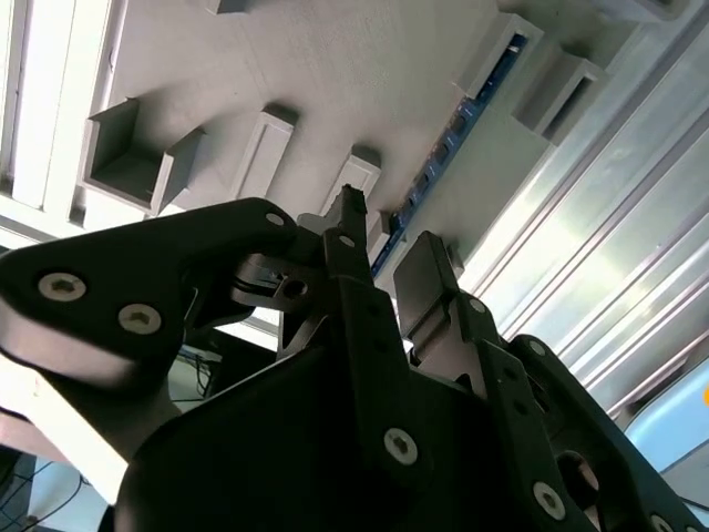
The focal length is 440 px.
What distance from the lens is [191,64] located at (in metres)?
0.205

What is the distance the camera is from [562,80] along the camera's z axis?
0.190 metres

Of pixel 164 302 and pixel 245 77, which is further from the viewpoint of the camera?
pixel 245 77

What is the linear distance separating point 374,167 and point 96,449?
0.585 ft

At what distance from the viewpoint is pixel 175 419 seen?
6.3cm

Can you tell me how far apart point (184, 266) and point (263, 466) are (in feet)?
0.136

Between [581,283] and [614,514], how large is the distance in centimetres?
21.1

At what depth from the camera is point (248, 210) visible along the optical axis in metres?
0.111

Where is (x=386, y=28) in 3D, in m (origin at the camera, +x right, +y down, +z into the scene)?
(0.015, -0.105, 0.195)

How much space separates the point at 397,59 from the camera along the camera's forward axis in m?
0.202

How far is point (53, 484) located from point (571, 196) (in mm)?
2076

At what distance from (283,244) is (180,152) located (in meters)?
0.115

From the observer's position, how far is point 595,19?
0.194 metres

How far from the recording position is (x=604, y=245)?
259 mm

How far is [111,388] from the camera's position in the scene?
0.066 metres

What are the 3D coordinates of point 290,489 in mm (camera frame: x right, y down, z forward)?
(-9, 31, 60)

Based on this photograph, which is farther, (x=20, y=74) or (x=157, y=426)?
(x=20, y=74)

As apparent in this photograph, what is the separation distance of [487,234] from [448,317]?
141 mm

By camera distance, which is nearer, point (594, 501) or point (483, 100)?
point (594, 501)

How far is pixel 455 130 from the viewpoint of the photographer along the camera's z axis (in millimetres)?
205

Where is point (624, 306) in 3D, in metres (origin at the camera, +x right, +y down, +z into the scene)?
(0.176, 0.029, 0.282)

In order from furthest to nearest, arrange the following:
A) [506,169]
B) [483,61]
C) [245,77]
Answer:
[506,169] → [245,77] → [483,61]

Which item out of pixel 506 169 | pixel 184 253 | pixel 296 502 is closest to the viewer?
pixel 296 502
